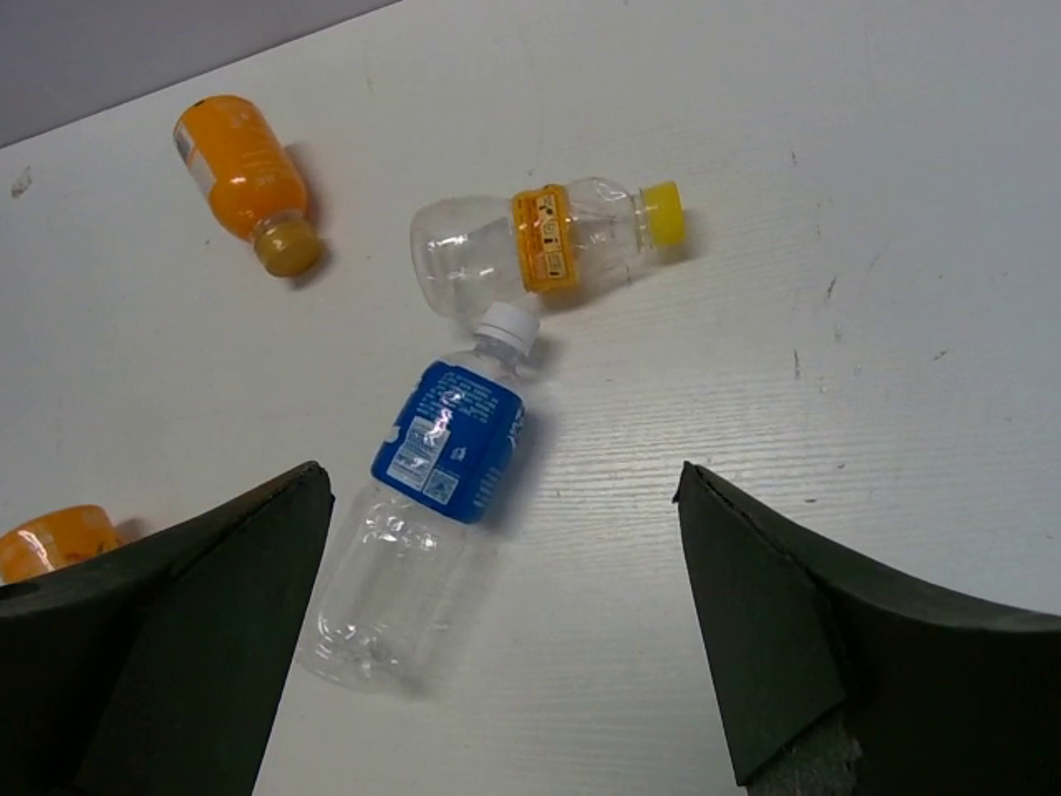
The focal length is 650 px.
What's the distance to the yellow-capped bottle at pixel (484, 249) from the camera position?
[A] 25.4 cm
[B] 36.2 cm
[B]
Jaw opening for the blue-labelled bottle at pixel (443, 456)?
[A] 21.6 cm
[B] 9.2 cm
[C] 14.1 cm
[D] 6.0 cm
[D]
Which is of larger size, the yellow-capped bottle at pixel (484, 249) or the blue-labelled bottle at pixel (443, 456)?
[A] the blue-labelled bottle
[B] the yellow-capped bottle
[A]
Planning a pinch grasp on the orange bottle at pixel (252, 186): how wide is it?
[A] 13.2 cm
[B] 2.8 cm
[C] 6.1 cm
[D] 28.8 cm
[C]
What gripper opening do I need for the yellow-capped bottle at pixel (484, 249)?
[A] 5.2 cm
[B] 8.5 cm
[A]
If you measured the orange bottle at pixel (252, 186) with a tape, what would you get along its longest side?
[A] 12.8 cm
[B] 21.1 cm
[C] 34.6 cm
[A]
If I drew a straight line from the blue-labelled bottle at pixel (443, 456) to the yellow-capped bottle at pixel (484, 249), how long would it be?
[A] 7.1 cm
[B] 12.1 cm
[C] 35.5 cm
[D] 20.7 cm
[B]
